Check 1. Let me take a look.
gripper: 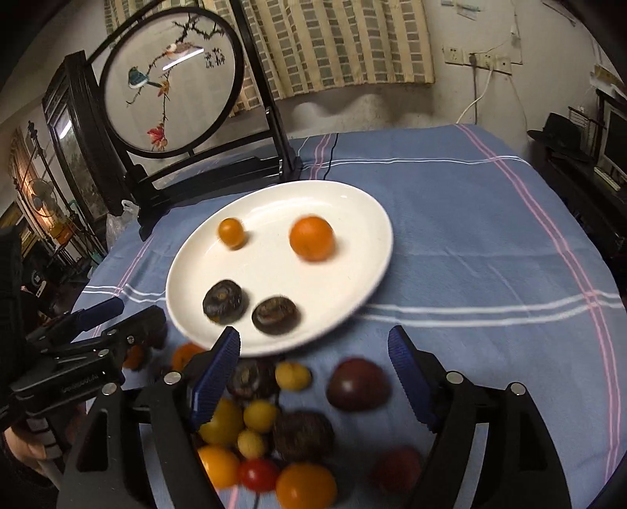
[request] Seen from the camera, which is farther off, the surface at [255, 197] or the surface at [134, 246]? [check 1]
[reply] the surface at [134, 246]
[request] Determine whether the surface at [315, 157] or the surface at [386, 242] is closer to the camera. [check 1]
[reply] the surface at [386, 242]
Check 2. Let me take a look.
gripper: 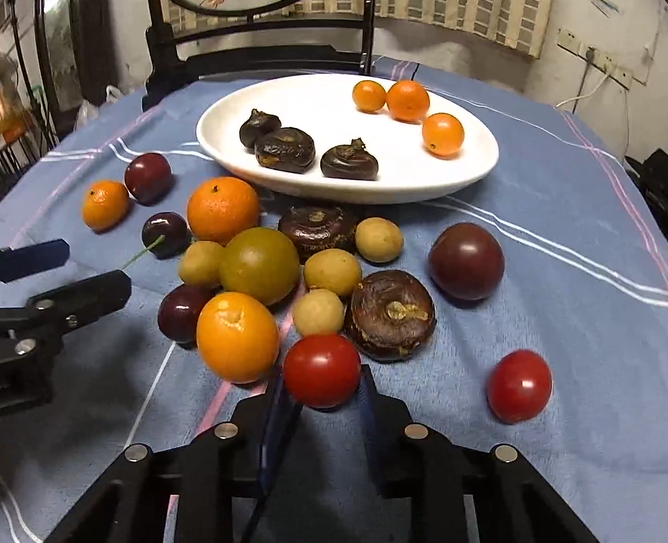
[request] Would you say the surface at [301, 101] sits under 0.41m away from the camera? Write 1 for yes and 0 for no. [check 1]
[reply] 0
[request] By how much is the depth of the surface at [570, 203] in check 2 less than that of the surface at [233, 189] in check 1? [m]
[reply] 0.217m
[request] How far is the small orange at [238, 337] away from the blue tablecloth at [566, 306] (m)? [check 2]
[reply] 0.192m
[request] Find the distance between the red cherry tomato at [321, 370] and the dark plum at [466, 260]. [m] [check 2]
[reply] 0.084m
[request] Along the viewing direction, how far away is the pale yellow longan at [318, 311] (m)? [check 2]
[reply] 0.124m
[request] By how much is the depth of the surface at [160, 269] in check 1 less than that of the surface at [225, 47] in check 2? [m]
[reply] 0.603m
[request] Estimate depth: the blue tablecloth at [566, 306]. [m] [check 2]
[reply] 0.152m
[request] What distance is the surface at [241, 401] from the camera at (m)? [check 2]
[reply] 0.091m
